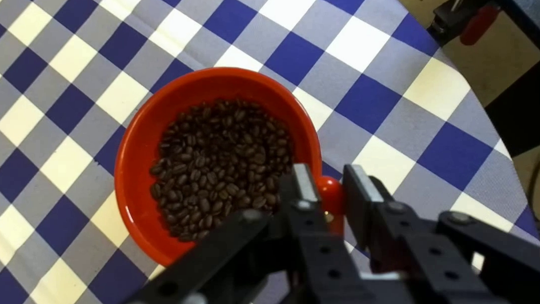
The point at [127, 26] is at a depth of 390mm.
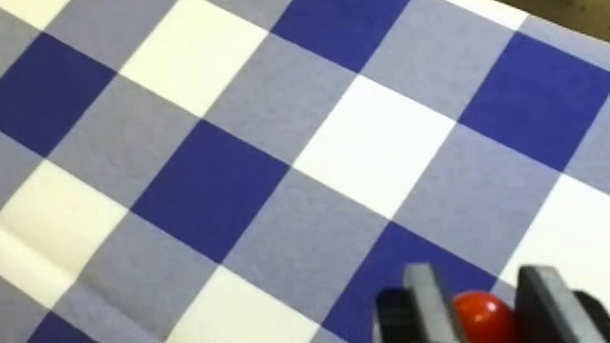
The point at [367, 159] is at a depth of 285mm.
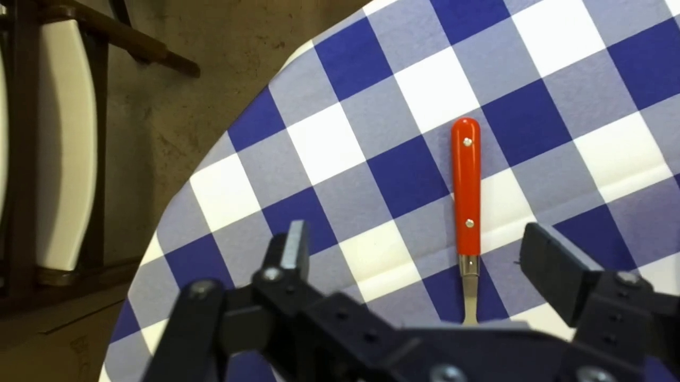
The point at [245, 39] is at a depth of 1025mm.
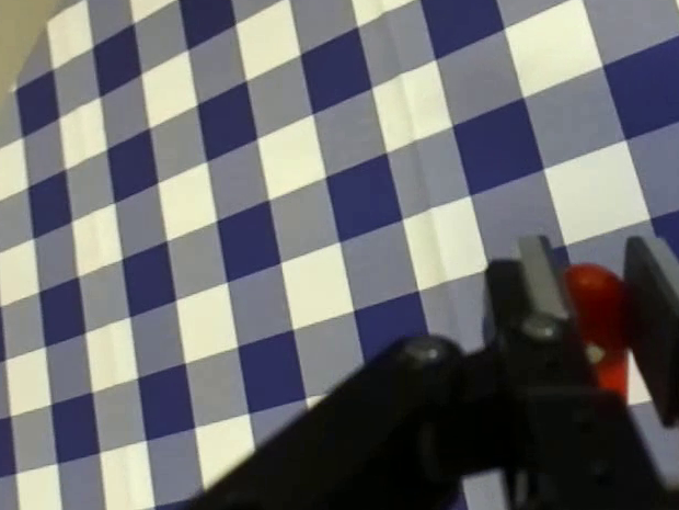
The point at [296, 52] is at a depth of 497mm.
